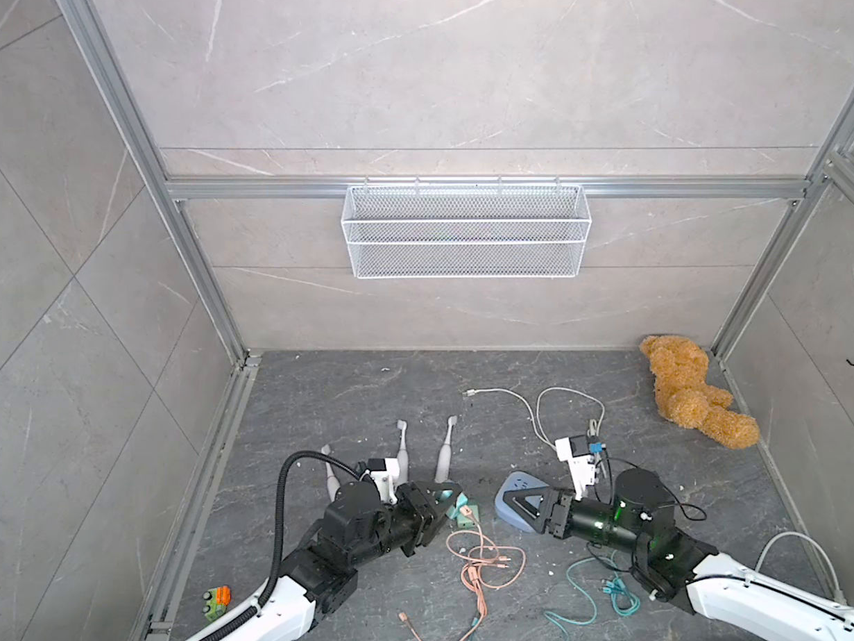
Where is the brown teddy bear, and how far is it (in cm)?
(680, 367), 108.5 cm
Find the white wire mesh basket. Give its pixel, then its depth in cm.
(383, 217), 93.9 cm
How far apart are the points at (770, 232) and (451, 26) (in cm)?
73.2
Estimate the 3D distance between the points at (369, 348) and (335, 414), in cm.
21.4
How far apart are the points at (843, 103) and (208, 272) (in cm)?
121.5
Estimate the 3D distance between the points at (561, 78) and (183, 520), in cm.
105.7
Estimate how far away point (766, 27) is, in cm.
76.3
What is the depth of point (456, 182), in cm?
90.6
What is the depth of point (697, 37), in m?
0.77
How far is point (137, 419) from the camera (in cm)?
89.0
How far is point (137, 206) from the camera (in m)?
0.89
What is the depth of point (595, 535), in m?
0.69
